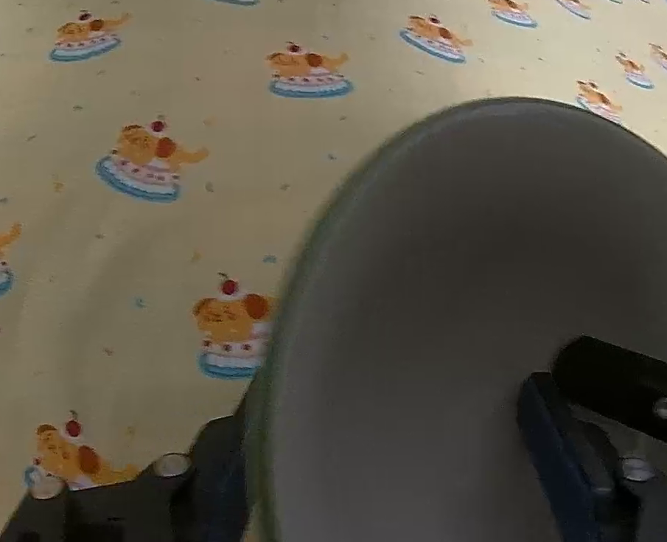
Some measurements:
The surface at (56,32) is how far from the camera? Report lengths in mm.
173mm
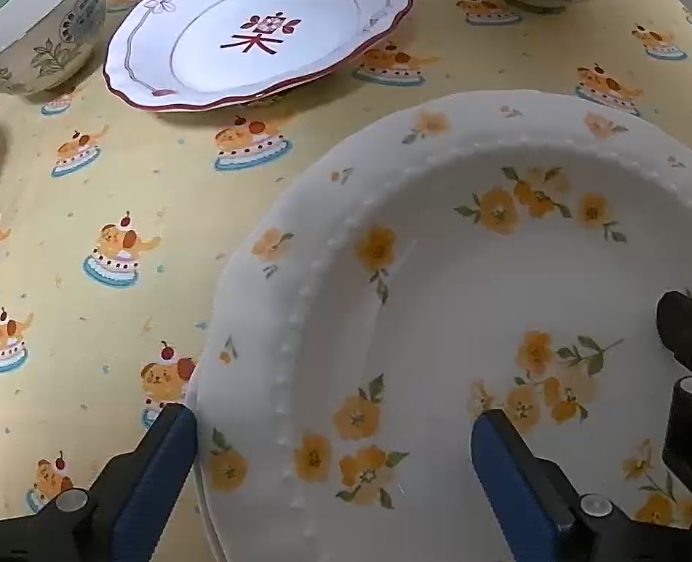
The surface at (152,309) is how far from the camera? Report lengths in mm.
175mm
